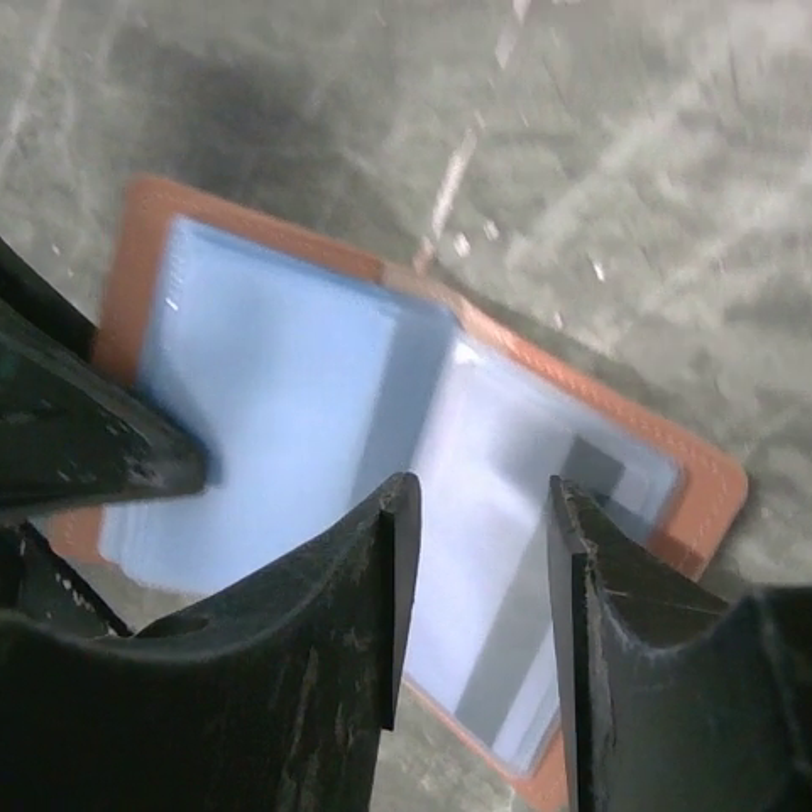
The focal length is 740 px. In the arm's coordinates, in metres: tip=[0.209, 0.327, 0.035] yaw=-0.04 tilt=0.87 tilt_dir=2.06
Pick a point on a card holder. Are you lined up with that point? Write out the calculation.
Card holder: at (340, 379)
Going straight down, the gripper lands at: (532, 472)
Error right in the image: about -0.042 m
Error up in the image: about 0.020 m
Image right, in the arm's axes = (cos(yaw), sin(yaw)) = (cos(-0.04), sin(-0.04)) = (0.999, -0.040)
Image up, in the arm's axes = (-sin(yaw), cos(yaw)) = (0.040, 0.999)
Move = error right * image right + error up * image up = -0.042 * (0.999, -0.040) + 0.020 * (0.040, 0.999) = (-0.041, 0.022) m
Goal = tip + move = (0.209, 0.327) + (-0.041, 0.022) = (0.168, 0.349) m
Length of the move = sqrt((-0.041)^2 + 0.022^2) = 0.047 m
Lined up (within 0.02 m)? 0.047 >= 0.02, so no
